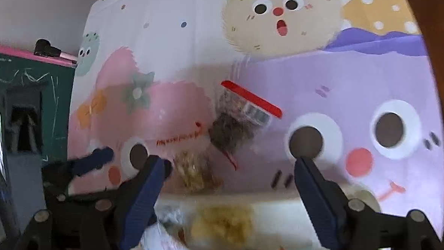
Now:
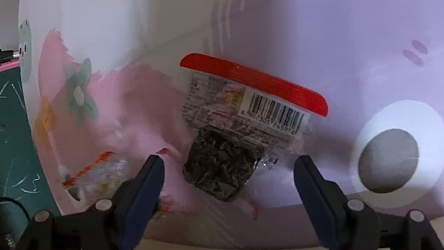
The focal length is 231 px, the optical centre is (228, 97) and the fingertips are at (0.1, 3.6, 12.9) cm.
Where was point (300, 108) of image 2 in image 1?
[269, 113]
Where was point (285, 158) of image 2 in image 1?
[257, 136]
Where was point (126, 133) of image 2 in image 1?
[169, 118]
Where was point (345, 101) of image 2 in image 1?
[288, 111]
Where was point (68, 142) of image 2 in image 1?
[112, 122]
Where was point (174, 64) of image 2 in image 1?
[210, 84]
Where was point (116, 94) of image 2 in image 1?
[167, 96]
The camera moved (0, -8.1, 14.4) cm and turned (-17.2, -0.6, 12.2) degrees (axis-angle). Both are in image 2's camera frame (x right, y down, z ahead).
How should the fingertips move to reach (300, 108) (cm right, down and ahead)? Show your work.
Same point in image 1: (269, 113)
Lens distortion: small
With the camera's turn undone = (269, 113) rotated by (17.2, 0.6, -12.2) degrees = (268, 33)
Parallax in y = 33 - 108 = -75 px
Pixels from centre = 33 - 97 = -64 px
Depth = (focal length * move down - pixels from centre * move ahead) / parallax = (231 * (-8.1) - (-64) * 14.4) / (-75) = (-1871.1 - (-921.6)) / (-75) = -949.5 / (-75) = 12.7 cm
Right of the camera: about 4.1 cm
Down from the camera: about 0.6 cm
From the fingertips = (right, down, depth) - fingertips = (4.1, 0.6, 12.7) - (0.1, 3.6, 12.9) = (4.0, -3.0, -0.2) cm
Between the fingers? no
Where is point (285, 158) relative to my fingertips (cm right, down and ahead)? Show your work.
Same point in image 1: (257, 136)
Lens distortion: small
With the camera's turn undone = (257, 136) rotated by (17.2, 0.6, -12.2) degrees = (260, 59)
Parallax in y = 59 - 158 = -99 px
Pixels from centre = 59 - 97 = -38 px
Depth = (focal length * move down - pixels from centre * move ahead) / parallax = (231 * (-8.1) - (-38) * 14.4) / (-99) = (-1871.1 - (-547.2)) / (-99) = -1323.9 / (-99) = 13.4 cm
Right of the camera = (x - centre x) * depth / focal length = (285 - 228) * 13.4 / 231 = 3.3 cm
Down from the camera = (y - centre y) * depth / focal length = (158 - 97) * 13.4 / 231 = 3.5 cm
From the fingertips = (right, down, depth) - fingertips = (3.3, 3.5, 13.4) - (0.1, 3.6, 12.9) = (3.2, -0.1, 0.5) cm
Between the fingers? maybe
